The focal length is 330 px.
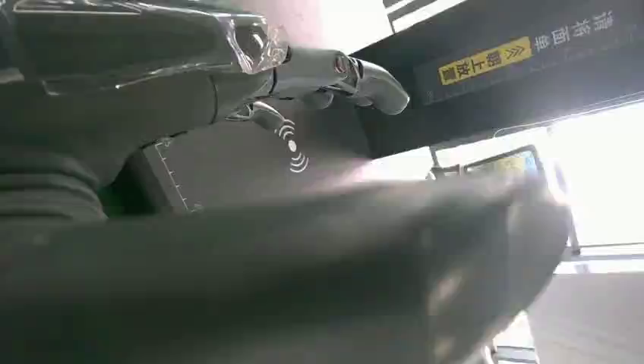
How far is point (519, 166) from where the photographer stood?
1398 mm
